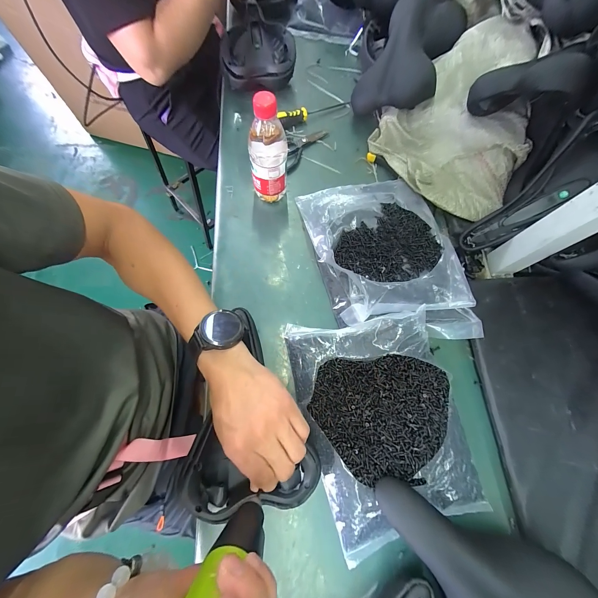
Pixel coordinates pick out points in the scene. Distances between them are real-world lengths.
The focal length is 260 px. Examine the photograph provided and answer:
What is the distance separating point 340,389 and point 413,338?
0.440 feet

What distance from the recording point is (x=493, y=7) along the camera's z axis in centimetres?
61.0

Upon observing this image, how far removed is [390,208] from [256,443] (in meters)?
0.435

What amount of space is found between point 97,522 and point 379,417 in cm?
45.7

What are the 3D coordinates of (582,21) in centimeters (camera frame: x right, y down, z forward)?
(49.7, -48.6, 45.7)

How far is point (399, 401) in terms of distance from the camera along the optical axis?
378mm

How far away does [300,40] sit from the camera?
66.7 cm

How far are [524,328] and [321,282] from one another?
0.340 m

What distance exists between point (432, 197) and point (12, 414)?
2.113ft

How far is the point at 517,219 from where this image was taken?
0.433m

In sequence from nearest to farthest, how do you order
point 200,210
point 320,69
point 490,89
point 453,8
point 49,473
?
point 49,473 < point 490,89 < point 453,8 < point 320,69 < point 200,210

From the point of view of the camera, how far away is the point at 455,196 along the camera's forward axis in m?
0.484

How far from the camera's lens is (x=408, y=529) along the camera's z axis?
316mm

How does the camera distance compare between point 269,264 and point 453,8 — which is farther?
point 453,8

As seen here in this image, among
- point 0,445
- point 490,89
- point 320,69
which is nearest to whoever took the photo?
point 0,445

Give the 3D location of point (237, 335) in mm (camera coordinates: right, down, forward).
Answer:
(-67, 39, 284)

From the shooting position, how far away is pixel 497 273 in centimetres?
47.1

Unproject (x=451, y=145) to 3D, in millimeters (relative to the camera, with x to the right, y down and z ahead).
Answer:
(311, -311, 529)

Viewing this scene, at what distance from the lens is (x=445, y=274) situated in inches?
15.95

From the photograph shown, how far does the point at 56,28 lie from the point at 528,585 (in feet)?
5.265

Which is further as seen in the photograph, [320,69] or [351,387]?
[320,69]

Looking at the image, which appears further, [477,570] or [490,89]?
[490,89]

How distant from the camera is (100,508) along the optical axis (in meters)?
0.407
